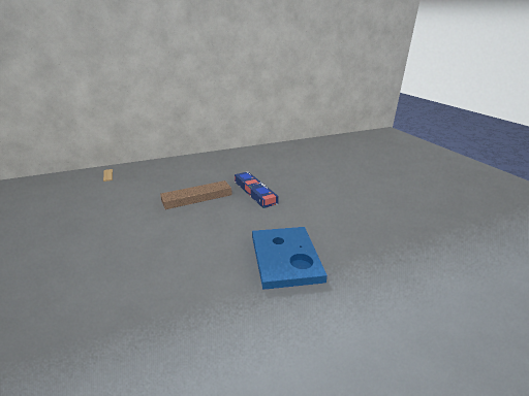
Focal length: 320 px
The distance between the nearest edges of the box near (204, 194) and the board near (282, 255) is 18.4 cm.
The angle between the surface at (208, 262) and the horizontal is 0 deg.
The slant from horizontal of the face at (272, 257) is 0 deg.
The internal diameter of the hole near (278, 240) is 2.3 cm.
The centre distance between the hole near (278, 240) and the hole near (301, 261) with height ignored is 7.0 cm.
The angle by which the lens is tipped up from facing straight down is 60 deg.
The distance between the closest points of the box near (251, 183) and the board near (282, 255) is 10.9 cm.
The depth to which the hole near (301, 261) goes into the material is 1.5 cm.
